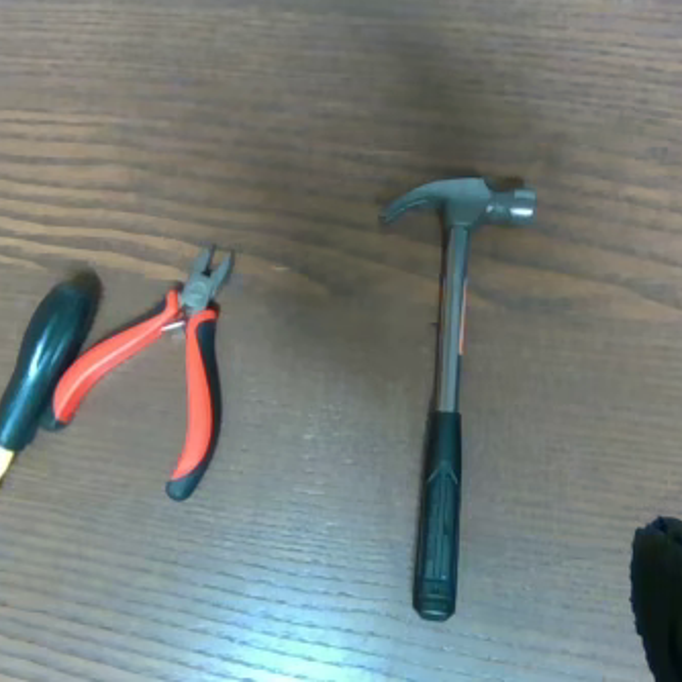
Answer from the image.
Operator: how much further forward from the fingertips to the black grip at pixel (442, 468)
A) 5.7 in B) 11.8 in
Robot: A
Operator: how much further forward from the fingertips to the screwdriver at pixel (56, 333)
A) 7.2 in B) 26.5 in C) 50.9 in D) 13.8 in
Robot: A
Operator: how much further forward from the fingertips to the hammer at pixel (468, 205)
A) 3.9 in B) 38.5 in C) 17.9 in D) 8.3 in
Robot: D
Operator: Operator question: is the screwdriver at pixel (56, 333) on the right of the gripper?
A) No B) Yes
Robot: A
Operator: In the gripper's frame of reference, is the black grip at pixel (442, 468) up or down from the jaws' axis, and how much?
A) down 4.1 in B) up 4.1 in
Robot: A
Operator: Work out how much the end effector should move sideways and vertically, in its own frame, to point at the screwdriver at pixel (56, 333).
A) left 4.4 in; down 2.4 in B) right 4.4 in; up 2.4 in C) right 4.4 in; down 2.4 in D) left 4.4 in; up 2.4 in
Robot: A
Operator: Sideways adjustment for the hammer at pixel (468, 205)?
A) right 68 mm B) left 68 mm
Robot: A
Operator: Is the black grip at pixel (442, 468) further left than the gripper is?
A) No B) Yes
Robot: A
